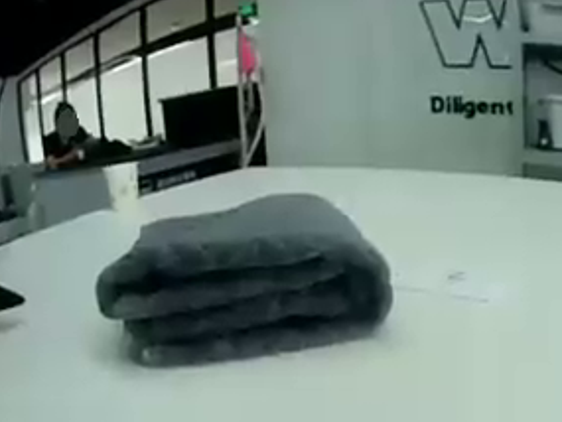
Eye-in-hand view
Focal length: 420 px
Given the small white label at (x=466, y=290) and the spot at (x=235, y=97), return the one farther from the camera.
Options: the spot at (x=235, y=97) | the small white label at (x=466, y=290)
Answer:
the spot at (x=235, y=97)
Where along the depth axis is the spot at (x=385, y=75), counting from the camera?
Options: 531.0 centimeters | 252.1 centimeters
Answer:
252.1 centimeters
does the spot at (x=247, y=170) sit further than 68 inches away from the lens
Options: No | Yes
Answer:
No
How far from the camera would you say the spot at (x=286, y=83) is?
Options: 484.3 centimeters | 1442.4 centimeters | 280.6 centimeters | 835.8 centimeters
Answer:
280.6 centimeters
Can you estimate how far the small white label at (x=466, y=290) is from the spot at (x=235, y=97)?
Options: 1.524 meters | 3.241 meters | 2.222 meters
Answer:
3.241 meters
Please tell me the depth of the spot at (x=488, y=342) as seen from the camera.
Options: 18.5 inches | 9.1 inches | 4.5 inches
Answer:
9.1 inches
